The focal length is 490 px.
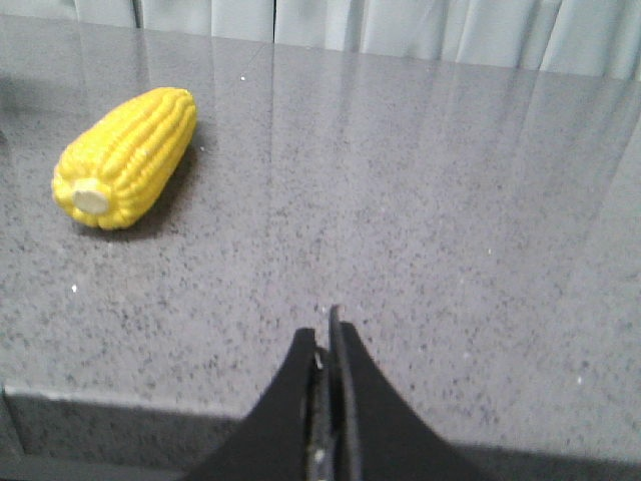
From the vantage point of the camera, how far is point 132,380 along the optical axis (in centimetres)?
18.9

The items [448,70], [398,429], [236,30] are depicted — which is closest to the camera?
[398,429]

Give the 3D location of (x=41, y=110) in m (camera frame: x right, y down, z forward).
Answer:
(-0.231, -0.099, 0.416)

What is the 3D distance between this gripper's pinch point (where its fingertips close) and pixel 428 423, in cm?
8.7

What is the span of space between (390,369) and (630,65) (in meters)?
0.737

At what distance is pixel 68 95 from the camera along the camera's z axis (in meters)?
0.454

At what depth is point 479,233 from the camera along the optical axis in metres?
0.305

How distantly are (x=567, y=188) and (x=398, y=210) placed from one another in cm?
14.7

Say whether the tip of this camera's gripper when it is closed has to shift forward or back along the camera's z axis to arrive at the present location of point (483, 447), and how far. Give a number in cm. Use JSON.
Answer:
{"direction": "forward", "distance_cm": 6.2}

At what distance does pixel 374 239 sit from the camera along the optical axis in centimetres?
28.8

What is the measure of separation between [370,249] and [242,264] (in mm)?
73

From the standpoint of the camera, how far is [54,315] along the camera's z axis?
0.705 feet

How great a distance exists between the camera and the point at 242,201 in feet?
1.029

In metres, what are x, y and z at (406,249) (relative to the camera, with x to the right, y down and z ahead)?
(0.051, 0.012, 0.283)

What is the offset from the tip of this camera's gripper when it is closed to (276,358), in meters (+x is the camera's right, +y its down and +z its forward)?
(-0.020, 0.022, 0.088)

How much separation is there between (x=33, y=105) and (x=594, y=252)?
44.3 cm

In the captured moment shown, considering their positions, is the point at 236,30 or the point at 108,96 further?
the point at 236,30

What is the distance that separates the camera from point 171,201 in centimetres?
30.6

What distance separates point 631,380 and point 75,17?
31.54 inches

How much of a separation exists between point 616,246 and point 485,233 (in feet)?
0.268

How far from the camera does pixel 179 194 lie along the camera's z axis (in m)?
0.314

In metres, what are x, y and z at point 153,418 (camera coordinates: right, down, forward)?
(-0.060, 0.069, 0.181)

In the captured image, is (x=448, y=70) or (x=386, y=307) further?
(x=448, y=70)

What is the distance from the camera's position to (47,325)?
20.9cm

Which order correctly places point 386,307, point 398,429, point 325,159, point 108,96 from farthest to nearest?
1. point 108,96
2. point 325,159
3. point 386,307
4. point 398,429

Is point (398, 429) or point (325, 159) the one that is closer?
point (398, 429)

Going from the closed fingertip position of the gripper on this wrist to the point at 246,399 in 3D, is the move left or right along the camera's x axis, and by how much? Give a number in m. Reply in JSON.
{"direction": "left", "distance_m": 0.029}
